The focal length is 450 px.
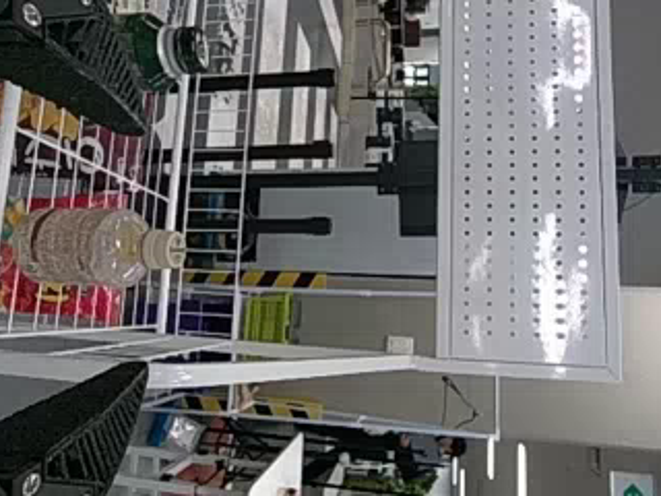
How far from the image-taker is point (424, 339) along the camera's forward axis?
212.1 centimetres

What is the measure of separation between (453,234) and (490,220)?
46 millimetres

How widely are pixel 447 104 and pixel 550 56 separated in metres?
0.13

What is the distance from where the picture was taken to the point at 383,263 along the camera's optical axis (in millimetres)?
2258

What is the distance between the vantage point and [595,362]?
482 millimetres

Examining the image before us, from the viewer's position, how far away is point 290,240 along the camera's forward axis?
2.37 metres

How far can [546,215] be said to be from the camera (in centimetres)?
50.6

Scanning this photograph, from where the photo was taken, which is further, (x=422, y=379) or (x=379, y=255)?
(x=379, y=255)

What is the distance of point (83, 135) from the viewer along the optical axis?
577mm

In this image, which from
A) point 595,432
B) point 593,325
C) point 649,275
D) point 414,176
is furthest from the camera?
point 649,275

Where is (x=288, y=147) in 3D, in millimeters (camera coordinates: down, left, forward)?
(-414, 176, 1851)

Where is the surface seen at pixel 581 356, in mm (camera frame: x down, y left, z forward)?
(117, -270, 484)

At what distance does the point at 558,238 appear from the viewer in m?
0.50

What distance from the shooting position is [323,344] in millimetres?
2218

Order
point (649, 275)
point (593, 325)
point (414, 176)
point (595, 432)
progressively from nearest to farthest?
point (593, 325), point (414, 176), point (595, 432), point (649, 275)

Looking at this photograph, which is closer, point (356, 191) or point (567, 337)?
point (567, 337)

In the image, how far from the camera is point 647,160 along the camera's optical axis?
4.395 ft

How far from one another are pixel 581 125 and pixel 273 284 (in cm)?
188.1

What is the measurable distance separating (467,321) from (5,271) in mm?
520

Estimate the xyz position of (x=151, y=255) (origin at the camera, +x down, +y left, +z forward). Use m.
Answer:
(0.005, 0.136, 0.338)

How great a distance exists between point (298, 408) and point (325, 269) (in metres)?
0.68

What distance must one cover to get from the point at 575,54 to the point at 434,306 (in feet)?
5.56

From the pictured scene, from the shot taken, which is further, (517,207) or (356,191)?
(356,191)
